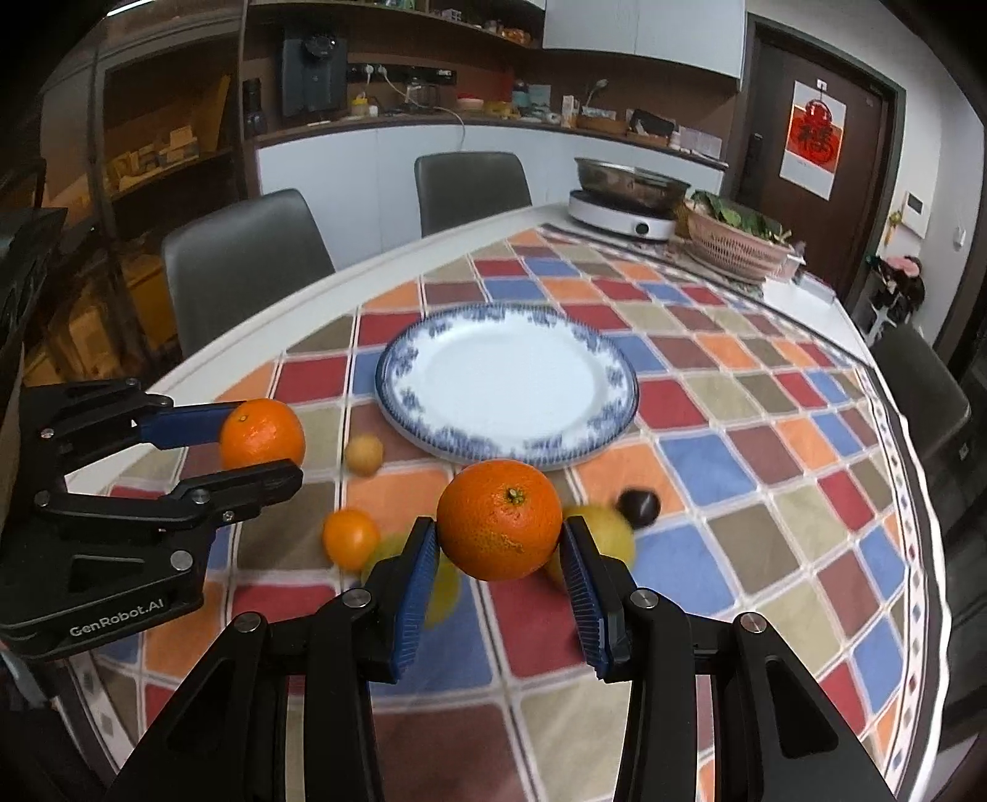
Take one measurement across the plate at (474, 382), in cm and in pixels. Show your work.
True size ≈ 21.2 cm
Edge pixels: (376, 374), (638, 394)
Apparent size = √((638 − 376)² + (394 − 374)²) = 263 px
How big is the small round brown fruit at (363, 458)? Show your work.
True size ≈ 2.7 cm
Edge pixels: (363, 434), (363, 476)
Apparent size = 476 − 434 = 42 px
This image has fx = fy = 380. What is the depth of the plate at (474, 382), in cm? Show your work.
Depth = focal length × true size / apparent size = 380 × 21.2 / 263 = 30.6 cm
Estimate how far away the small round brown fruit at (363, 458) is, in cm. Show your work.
Depth = focal length × true size / apparent size = 380 × 2.7 / 42 = 24.4 cm
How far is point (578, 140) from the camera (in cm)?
149.9
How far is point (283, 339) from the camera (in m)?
0.357
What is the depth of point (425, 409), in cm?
27.6
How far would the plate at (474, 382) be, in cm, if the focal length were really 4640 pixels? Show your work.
Depth = focal length × true size / apparent size = 4640 × 21.2 / 263 = 374.0 cm
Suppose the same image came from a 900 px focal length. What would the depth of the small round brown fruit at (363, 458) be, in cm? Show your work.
Depth = focal length × true size / apparent size = 900 × 2.7 / 42 = 57.9 cm
